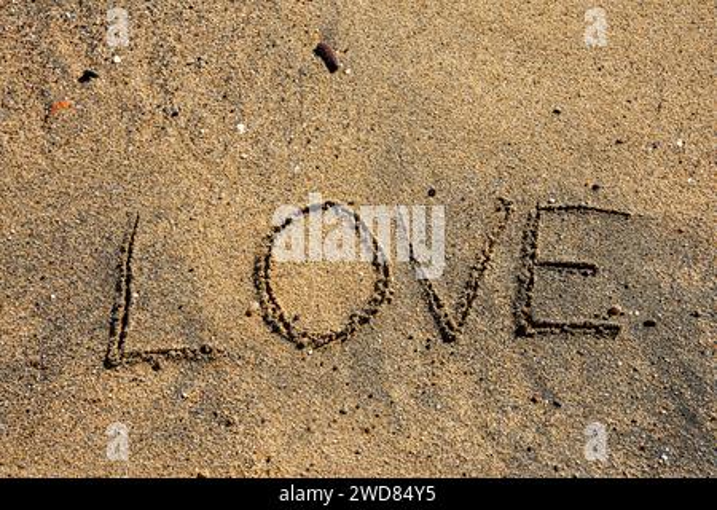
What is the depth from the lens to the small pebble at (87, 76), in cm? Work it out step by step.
Edge pixels: (77, 81), (97, 72)
Actual span across the view ≈ 8.8 cm
Apparent span = √((97 − 77)² + (81 − 72)²) = 22 px
Focal length ≈ 920 px
Depth = focal length × actual span ÷ apparent span = 920 × 8.8 ÷ 22 = 368.0 cm
